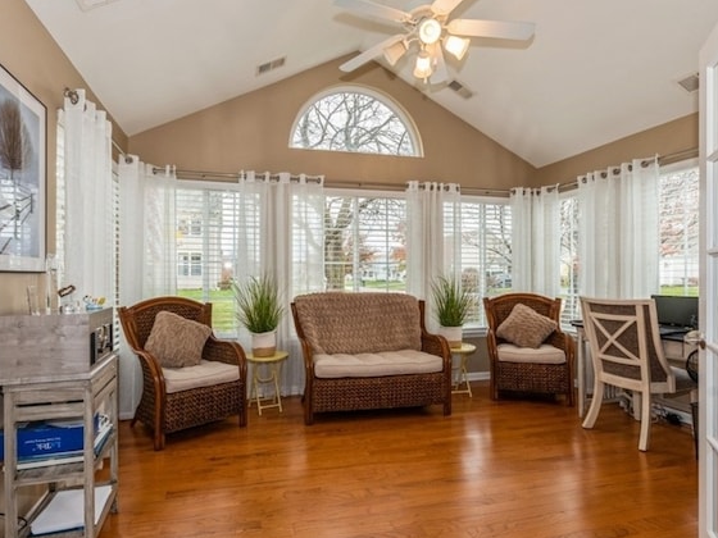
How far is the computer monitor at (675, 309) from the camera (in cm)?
335.2
